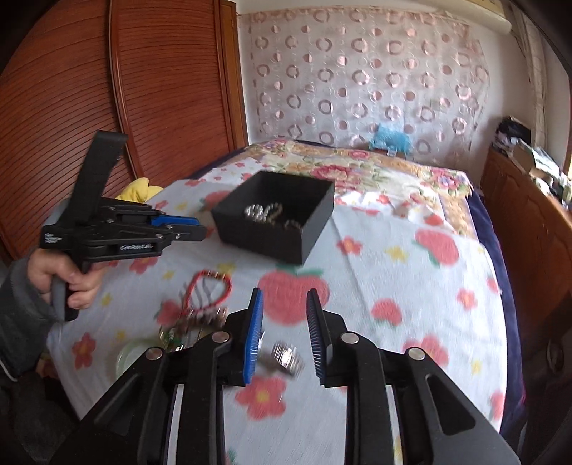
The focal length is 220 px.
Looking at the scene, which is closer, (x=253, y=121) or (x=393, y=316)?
(x=393, y=316)

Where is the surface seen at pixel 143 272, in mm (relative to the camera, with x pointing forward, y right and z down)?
(269, -205, 45)

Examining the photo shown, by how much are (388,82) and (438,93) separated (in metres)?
0.456

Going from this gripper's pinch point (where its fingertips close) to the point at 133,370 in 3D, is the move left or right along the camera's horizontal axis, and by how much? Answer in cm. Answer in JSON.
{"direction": "left", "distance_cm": 5.1}

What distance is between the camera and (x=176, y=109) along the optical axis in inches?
34.35

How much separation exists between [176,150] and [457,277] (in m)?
1.203

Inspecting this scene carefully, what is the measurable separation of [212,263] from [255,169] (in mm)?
920

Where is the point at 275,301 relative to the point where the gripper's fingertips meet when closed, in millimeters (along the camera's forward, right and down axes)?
(99, -12, 27)

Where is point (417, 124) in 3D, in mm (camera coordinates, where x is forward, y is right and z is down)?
(1480, 1166, -1027)

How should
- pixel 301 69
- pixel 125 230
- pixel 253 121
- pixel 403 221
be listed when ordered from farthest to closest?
pixel 253 121 → pixel 301 69 → pixel 403 221 → pixel 125 230

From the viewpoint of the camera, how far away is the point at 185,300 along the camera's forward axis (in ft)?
0.760

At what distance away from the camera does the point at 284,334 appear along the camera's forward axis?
0.647ft

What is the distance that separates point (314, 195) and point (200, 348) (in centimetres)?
29.0

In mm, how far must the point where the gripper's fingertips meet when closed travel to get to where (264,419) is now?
110

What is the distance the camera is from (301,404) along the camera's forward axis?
0.145 m

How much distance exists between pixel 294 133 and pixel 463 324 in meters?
2.244

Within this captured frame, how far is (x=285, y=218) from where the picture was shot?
336 mm

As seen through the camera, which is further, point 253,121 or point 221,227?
point 253,121

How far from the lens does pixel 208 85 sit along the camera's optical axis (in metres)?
0.982

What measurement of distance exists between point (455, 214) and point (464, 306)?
0.836 m

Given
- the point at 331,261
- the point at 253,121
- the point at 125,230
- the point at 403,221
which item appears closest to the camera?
the point at 125,230

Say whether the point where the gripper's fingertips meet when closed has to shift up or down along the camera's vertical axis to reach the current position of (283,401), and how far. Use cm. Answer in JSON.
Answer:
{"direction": "down", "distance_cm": 9.6}

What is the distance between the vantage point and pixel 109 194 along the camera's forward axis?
0.718 m

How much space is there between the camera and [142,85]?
63.2cm

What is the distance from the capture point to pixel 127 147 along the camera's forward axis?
27.83 inches

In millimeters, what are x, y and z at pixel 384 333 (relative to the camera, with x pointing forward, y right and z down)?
(187, 97, 90)

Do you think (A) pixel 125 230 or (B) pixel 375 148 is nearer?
(A) pixel 125 230
